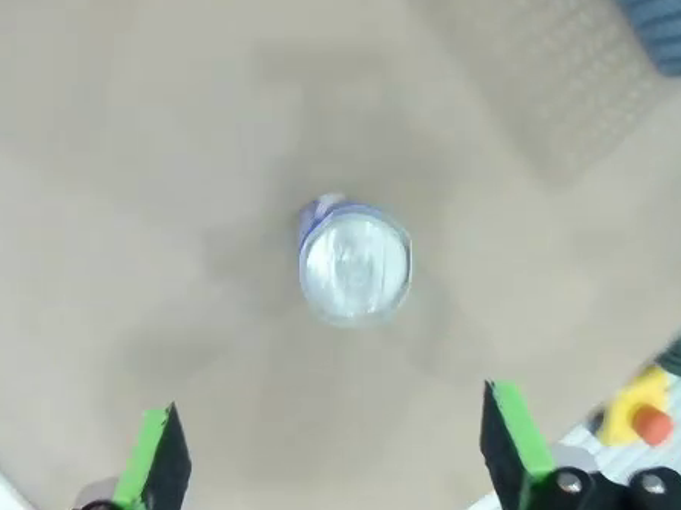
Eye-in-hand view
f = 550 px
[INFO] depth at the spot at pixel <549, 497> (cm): 9.7
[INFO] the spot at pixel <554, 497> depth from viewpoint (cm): 9.6
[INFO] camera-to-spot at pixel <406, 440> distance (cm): 40.6
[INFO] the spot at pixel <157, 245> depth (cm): 36.0
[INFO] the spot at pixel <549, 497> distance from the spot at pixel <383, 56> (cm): 31.3
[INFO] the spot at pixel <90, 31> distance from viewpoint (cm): 32.7
